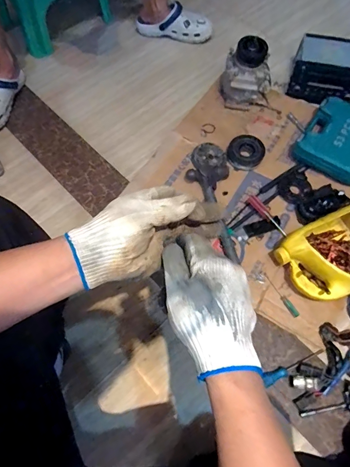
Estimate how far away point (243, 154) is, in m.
0.955
